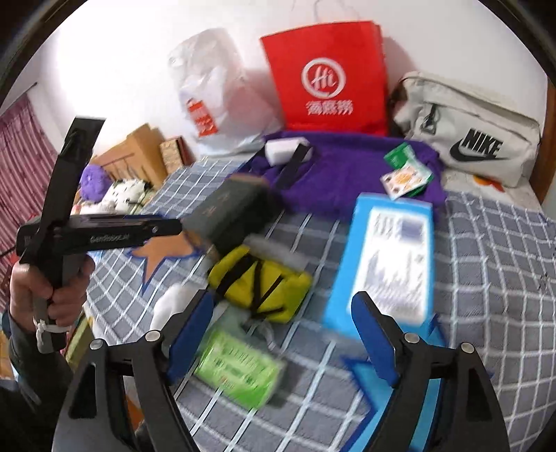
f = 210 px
how far away is the blue box at pixel (382, 260) from the purple towel at pixel (347, 170)
Measure in centimeters. Tell me briefly.
Answer:
Looks like 23.4 cm.
i need the depth for the white glove at pixel (170, 306)
Measure in centimeters. Tell me briefly.
Answer:
21.7 cm or so.
Depth of the spot at (150, 193) from the viewer, in centimeters? Tell me briefly.
Answer:
Around 104.6 cm.
For the white sponge at pixel (283, 151) and the green packet at pixel (239, 368), which is farther from the camera? Answer in a sentence.
Answer:
That would be the white sponge.
Guess how far the spot at (301, 272) is from the lens. Measure in centimeters. Tell me briefly.
Answer:
24.2 cm or so.
Tell me the distance from the viewpoint to the blue box at pixel (382, 260). Measure in centimeters. Tell me briefly.
Answer:
About 17.2 cm from the camera.
